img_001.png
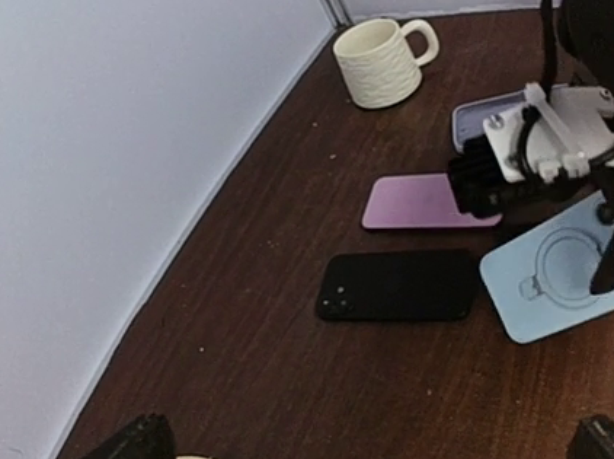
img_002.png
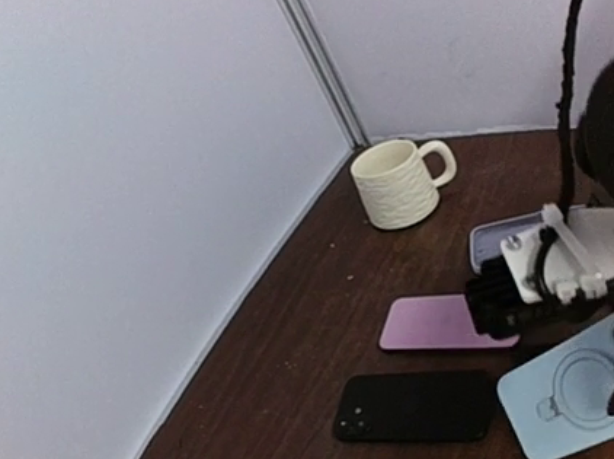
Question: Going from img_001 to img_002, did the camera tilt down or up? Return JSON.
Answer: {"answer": "up"}

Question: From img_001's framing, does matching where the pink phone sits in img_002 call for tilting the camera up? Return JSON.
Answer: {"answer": "yes"}

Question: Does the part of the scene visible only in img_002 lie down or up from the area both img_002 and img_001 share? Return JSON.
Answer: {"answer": "up"}

